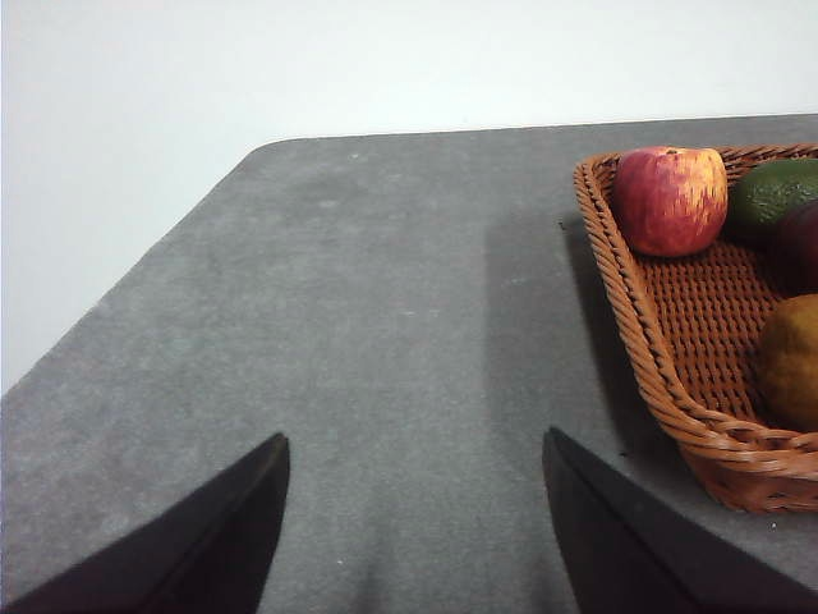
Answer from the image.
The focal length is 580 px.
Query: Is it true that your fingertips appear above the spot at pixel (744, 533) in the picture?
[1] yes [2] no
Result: 1
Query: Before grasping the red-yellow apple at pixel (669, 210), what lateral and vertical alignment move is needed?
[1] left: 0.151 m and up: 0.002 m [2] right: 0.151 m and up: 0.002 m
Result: 2
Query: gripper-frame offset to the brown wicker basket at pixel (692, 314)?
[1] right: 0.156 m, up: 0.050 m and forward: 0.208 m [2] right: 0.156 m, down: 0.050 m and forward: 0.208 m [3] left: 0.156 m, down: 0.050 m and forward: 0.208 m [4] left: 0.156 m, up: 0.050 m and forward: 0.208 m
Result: 2
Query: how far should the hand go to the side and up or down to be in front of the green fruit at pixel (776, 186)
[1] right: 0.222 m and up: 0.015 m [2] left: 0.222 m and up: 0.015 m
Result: 1
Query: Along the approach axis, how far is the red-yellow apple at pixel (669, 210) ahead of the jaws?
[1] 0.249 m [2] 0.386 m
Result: 1
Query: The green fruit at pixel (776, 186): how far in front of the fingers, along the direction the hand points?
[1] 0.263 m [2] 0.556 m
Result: 1
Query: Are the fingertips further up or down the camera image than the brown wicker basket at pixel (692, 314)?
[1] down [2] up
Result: 1
